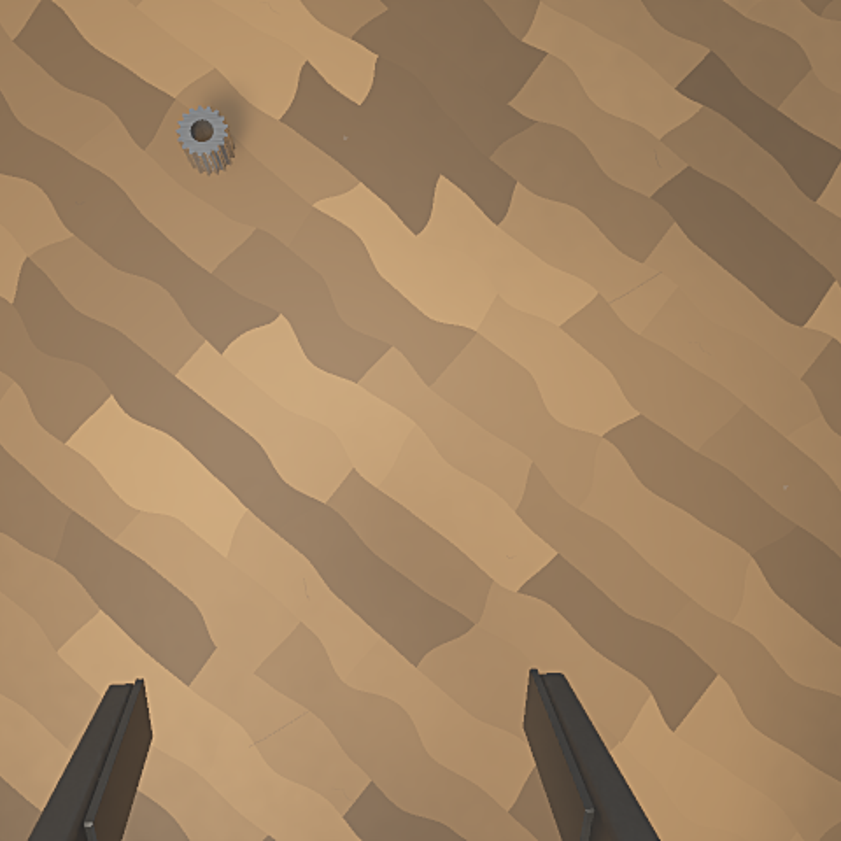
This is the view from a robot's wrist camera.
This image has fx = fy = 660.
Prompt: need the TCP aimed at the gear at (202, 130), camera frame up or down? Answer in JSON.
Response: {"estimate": "up"}

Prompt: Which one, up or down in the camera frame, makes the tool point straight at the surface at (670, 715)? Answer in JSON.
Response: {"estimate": "down"}

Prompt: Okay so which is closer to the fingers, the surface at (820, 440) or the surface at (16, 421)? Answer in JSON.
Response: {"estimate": "surface at (16, 421)"}

